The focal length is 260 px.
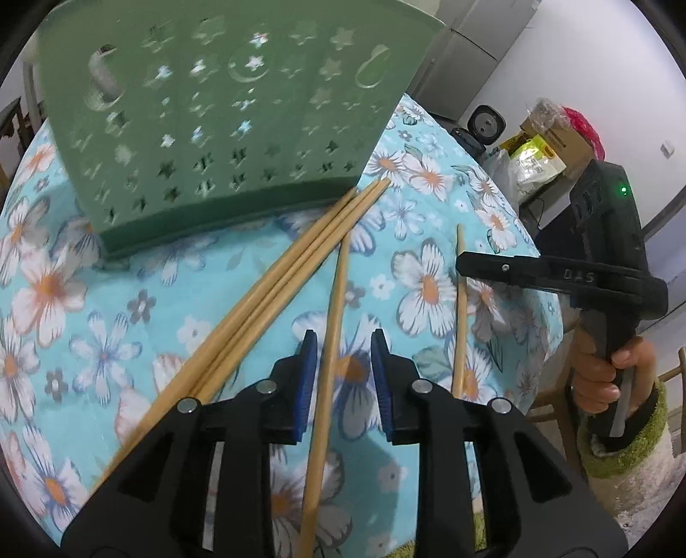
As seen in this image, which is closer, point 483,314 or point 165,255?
point 165,255

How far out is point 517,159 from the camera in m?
1.210

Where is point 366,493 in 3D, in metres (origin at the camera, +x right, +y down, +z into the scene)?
(0.011, 0.108, 0.095)

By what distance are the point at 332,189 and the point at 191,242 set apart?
0.320ft

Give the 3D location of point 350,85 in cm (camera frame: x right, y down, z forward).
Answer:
(0.3, -9.0, 10.3)

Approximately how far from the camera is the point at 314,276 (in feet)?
0.483

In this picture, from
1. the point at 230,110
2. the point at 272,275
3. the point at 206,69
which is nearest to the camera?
the point at 206,69

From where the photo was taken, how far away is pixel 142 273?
0.363ft

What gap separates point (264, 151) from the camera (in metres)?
0.118

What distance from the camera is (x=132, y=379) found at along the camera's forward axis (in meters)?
0.086

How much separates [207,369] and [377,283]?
10.8 cm

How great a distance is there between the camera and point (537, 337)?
204 mm

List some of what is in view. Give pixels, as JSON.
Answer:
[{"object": "sleeve", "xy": [622, 447]}]

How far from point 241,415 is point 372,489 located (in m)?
0.086

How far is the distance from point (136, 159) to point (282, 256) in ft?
0.305

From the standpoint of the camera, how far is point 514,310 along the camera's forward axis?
198 mm

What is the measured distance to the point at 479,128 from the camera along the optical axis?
1.397m

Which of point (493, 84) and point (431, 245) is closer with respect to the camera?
point (431, 245)
